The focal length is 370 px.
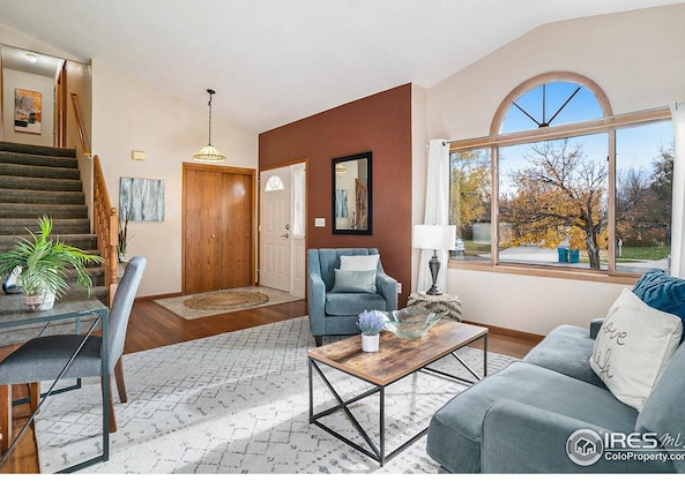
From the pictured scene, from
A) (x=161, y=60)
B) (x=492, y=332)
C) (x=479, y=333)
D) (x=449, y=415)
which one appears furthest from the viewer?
(x=161, y=60)

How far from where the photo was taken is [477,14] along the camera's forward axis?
3.26m

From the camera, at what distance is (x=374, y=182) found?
4.65 meters

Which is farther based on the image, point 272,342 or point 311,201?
point 311,201

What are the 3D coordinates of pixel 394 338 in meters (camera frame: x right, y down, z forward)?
(0.32, 0.61, 2.31)

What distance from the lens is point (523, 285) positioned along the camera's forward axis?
3.77 meters

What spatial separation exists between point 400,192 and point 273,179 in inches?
110

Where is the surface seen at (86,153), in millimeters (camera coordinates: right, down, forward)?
(-3397, -1148, 4861)

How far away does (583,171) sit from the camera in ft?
11.4

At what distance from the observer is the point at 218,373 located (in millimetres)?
2814

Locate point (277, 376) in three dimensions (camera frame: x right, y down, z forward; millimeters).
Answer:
(-483, 1015, 2749)

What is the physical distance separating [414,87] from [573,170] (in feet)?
6.22

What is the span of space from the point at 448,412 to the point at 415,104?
144 inches

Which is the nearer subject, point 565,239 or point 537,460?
point 537,460

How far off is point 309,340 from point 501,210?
2472mm

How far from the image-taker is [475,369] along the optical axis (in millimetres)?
2899

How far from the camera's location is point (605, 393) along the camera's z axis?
5.19 ft

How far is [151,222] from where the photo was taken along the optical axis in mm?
5441

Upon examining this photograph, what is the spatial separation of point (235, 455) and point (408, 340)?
113cm

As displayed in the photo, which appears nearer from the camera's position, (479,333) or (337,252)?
(479,333)

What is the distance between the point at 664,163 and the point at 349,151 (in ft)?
10.6

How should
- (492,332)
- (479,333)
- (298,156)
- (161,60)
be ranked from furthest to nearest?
(298,156), (161,60), (492,332), (479,333)

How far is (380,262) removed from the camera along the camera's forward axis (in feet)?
14.7
